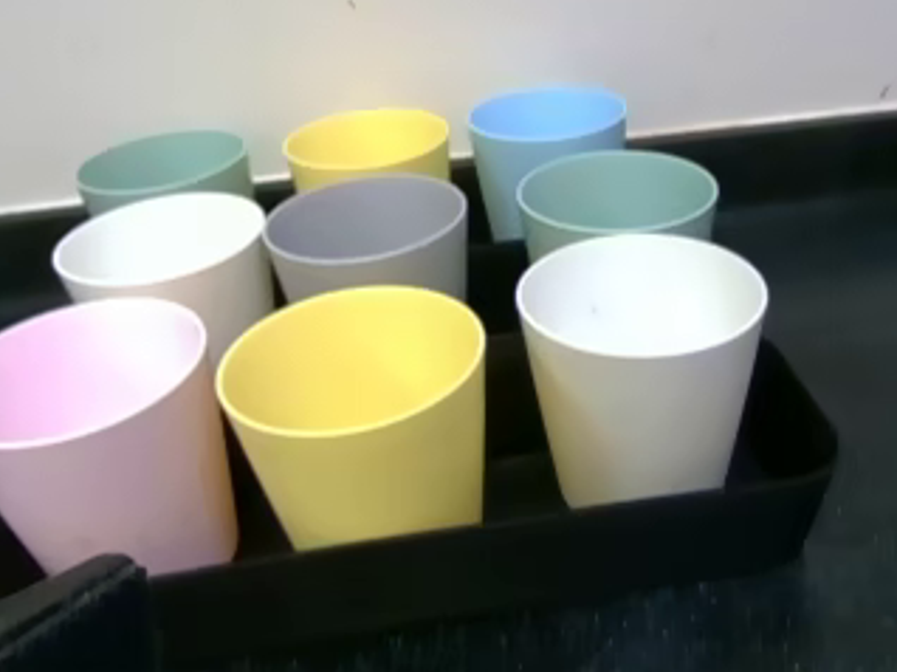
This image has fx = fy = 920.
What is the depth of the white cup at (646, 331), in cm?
29.7
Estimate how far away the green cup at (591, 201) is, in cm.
34.6
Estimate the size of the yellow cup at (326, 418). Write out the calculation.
Physical span: about 6.4 cm
Edge pixels: (238, 432), (484, 395)
Apparent span = sqrt((484 - 238)^2 + (432 - 395)^2) = 249 px
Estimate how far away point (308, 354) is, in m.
0.278
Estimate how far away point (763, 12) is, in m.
0.483
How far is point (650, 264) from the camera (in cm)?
30.0
